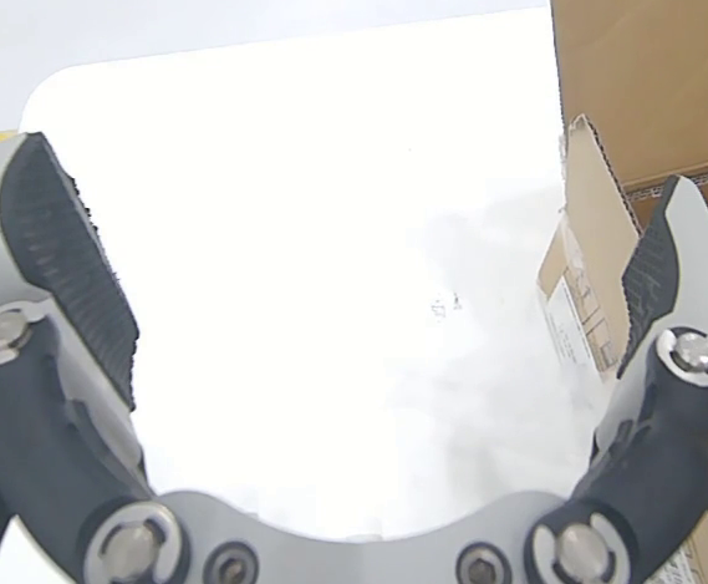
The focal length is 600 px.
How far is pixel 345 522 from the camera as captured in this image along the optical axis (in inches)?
17.90

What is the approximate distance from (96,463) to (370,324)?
0.410m

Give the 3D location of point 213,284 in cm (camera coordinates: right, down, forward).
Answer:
(-11.7, -0.7, 50.8)

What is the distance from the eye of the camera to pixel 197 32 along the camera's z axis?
4.310 feet

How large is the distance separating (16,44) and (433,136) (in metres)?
1.330

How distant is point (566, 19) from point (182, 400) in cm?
39.0

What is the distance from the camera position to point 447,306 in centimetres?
47.9

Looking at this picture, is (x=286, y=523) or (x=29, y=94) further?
(x=29, y=94)

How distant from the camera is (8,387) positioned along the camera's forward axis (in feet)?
0.267

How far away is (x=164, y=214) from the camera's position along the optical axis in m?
0.530

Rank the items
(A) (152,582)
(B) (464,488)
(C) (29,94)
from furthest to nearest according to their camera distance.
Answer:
(C) (29,94)
(B) (464,488)
(A) (152,582)

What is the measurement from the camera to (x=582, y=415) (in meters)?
0.441

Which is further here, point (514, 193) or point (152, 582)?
point (514, 193)

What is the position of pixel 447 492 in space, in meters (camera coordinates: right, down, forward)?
(0.065, 0.137, 0.450)

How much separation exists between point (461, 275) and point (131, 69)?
0.389m

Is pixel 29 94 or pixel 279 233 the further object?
pixel 29 94

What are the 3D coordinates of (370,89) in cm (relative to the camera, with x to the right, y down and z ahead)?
(1.5, -18.7, 53.5)

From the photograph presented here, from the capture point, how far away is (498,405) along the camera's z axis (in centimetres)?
45.8

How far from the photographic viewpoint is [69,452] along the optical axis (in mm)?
77

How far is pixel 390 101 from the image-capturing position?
20.81 inches

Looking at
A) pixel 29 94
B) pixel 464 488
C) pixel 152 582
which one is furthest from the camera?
pixel 29 94

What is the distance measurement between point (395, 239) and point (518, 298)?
10.8 centimetres

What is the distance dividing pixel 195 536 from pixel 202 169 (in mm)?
500
